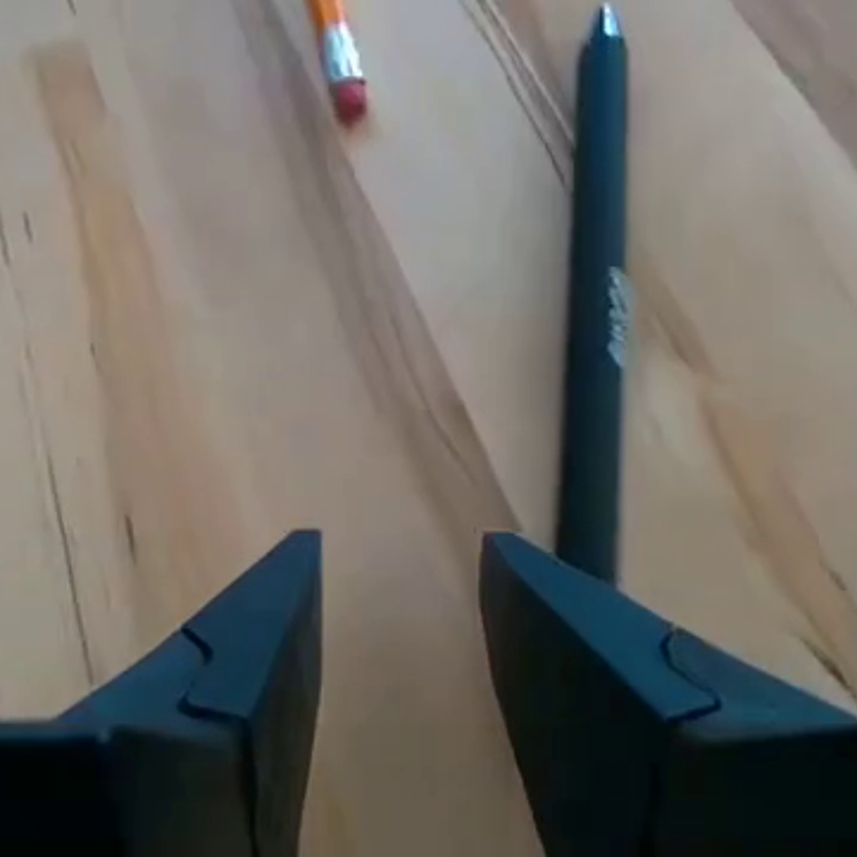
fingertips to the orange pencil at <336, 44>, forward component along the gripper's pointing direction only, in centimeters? 8.4 cm
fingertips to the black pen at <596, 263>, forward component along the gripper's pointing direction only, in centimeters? 4.5 cm
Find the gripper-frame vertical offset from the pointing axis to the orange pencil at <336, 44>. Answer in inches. 2.9 in up
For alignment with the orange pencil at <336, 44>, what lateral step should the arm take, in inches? 0.4 in left
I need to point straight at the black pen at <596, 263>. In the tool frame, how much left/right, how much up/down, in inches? 1.4 in right, 1.4 in up
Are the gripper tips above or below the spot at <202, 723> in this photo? above
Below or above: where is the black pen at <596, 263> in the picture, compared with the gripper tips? above
